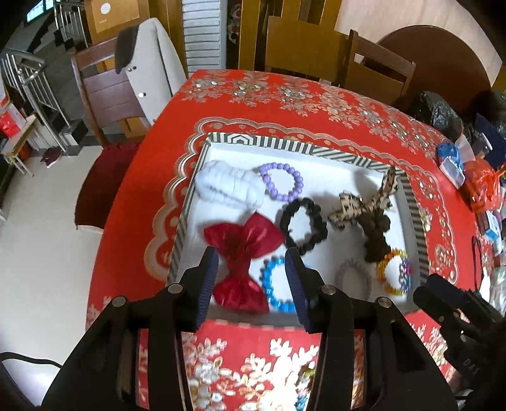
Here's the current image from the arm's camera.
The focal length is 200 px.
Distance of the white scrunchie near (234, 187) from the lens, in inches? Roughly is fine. About 9 in from the camera.
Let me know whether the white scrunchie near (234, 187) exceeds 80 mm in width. no
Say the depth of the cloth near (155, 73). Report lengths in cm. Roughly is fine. The depth is 52 cm.
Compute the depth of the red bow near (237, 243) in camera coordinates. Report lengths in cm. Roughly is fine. Approximately 20 cm.
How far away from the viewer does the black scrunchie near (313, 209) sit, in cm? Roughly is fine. The camera is 24 cm from the black scrunchie near (313, 209).
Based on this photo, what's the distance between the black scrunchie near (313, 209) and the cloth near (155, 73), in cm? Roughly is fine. Looks like 71 cm.
